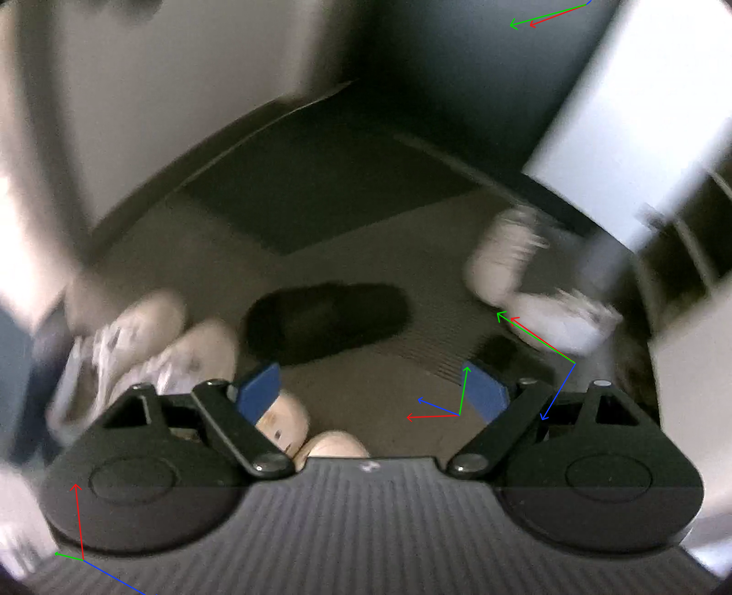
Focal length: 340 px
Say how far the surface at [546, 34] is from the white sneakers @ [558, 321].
77.6 cm
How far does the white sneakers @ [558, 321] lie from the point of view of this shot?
63.0 cm
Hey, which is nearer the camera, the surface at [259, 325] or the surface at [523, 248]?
the surface at [259, 325]
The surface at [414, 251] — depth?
71.2 cm
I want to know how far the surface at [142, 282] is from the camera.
51.5 cm
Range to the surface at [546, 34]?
65.9 cm
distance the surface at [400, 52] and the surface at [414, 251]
65.6 cm
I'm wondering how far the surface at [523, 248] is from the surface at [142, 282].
76.2 cm
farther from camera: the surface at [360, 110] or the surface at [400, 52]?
the surface at [360, 110]
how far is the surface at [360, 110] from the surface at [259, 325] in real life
82.0 cm
